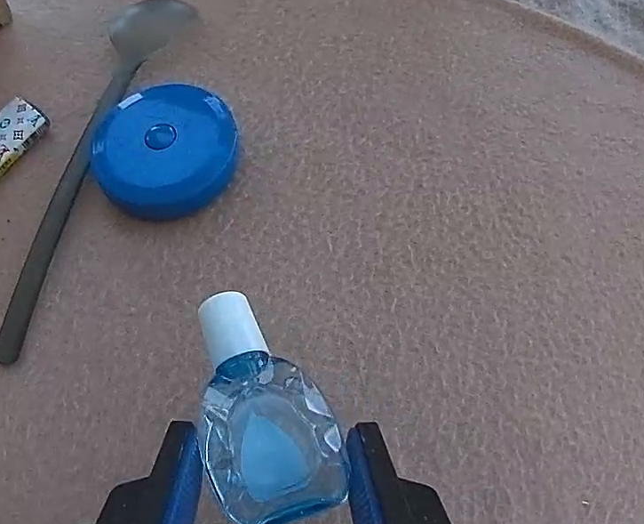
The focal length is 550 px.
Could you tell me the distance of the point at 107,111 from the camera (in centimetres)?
18.5

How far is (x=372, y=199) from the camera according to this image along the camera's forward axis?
0.18 m

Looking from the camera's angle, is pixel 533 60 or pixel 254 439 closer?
pixel 254 439

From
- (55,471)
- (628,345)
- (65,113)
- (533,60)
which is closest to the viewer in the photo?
(55,471)

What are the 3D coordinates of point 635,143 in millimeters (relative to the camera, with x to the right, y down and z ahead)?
(129, -50, 196)

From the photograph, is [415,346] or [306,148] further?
[306,148]

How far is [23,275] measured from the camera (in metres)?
0.16

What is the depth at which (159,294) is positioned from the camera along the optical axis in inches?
6.34

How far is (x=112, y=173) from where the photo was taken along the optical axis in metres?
0.16

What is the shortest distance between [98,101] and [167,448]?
146 millimetres

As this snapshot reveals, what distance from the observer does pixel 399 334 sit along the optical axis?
15.9 cm

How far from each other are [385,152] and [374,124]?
0.042ft

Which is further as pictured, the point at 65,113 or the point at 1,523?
the point at 65,113

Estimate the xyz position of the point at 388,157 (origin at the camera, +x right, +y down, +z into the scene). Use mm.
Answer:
(23, -36, 185)

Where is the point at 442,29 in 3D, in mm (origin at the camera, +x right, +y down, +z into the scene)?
(52, -98, 214)

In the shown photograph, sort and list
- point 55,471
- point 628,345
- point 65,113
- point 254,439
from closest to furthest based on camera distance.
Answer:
point 254,439, point 55,471, point 628,345, point 65,113

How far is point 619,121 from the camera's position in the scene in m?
0.20

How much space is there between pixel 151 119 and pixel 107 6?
9.0 centimetres

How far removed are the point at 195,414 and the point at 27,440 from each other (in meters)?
0.05

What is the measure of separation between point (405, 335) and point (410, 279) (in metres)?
0.02

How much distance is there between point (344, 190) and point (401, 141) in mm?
29

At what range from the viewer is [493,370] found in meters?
0.16

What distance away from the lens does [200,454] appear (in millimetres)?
110
